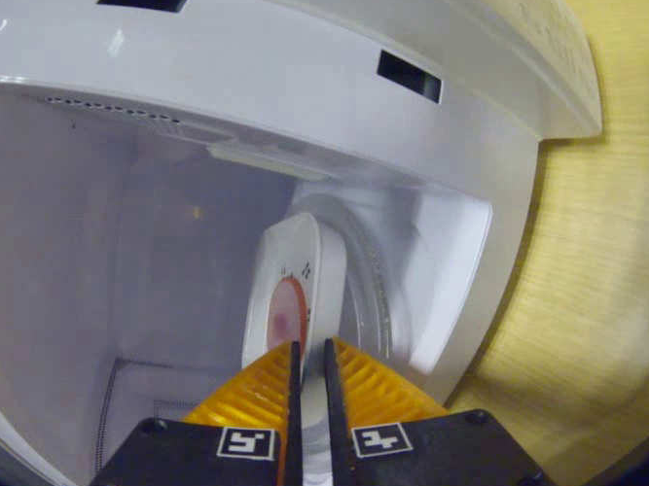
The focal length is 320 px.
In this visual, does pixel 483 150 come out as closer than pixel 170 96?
No

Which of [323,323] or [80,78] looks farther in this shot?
[323,323]

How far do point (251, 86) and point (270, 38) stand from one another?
1.5 centimetres

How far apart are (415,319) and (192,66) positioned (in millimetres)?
133

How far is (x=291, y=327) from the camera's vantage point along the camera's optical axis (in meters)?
0.15

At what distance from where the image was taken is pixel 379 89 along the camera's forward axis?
0.07m

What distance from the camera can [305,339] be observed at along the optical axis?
5.27 inches

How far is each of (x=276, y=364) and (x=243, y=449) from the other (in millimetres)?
60

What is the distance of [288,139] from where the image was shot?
0.243ft

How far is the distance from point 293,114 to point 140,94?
1.46 inches

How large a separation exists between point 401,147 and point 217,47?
56 mm

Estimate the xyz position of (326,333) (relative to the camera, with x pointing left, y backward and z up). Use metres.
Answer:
(-0.001, -0.134, -0.046)

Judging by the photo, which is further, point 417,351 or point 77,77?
point 417,351

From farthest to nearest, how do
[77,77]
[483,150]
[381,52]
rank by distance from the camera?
[483,150] → [381,52] → [77,77]

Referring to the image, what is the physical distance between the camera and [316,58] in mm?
64

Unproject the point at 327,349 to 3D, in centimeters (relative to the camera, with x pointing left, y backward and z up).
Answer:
(-0.2, -12.8, -5.2)

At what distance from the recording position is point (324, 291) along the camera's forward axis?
13.9cm

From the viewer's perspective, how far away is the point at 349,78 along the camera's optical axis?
69 mm

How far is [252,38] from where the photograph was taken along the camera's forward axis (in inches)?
2.21

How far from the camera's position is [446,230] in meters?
0.12

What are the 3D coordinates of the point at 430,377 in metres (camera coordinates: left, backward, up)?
(-0.047, -0.120, -0.067)

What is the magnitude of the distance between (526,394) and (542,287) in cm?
5.9

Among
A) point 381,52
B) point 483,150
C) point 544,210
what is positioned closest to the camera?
point 381,52
